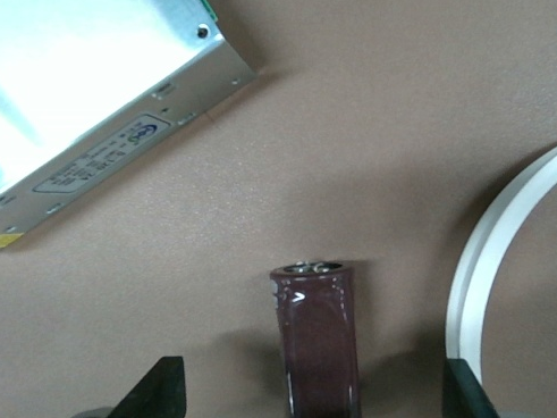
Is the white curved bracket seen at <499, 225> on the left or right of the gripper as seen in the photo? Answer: Right.
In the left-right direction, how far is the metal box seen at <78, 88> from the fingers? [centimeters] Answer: 7.1 cm to the left.
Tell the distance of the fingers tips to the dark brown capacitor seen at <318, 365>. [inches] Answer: 0.8 in.
